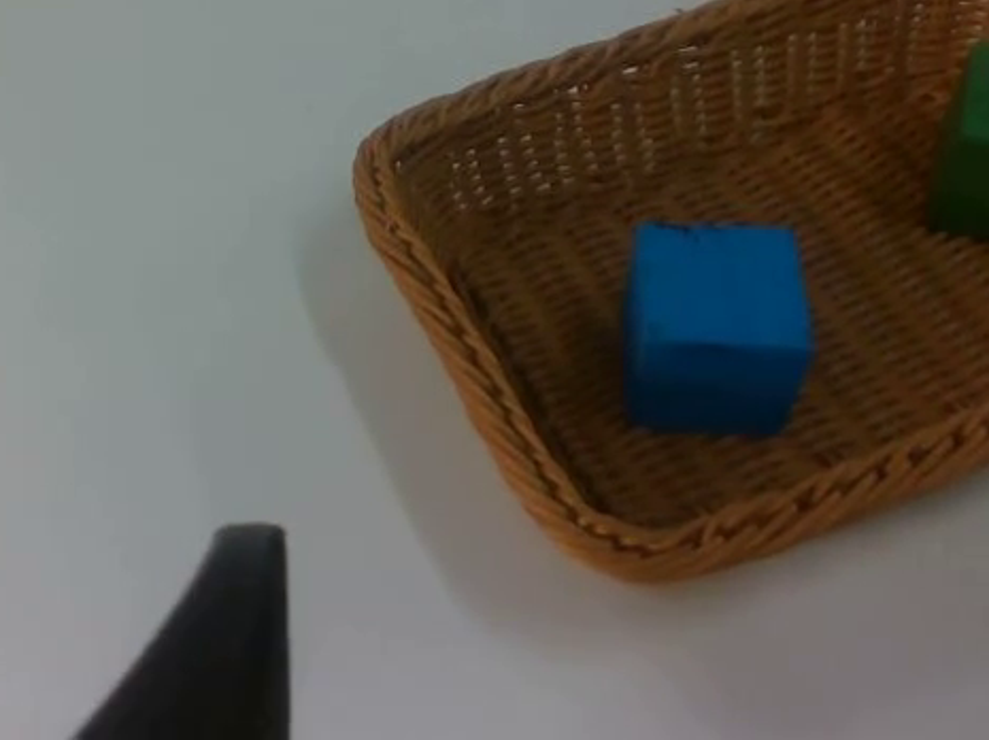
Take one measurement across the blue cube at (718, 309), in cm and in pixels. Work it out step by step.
Actual size ≈ 7.0 cm
Edge pixels: (716, 434), (721, 223)
Size in pixels = sqrt((721 - 716)^2 + (434 - 223)^2) = 211 px
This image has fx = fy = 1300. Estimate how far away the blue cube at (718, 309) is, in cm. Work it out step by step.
Distance from the camera = focal length * actual size / size in pixels = 1300 * 7.0 / 211 = 43.1 cm
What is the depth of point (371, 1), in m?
0.607
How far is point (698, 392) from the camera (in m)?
0.418
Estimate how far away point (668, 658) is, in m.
0.398
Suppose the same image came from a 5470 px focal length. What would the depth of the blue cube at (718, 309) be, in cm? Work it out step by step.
Distance from the camera = focal length * actual size / size in pixels = 5470 * 7.0 / 211 = 181.5 cm
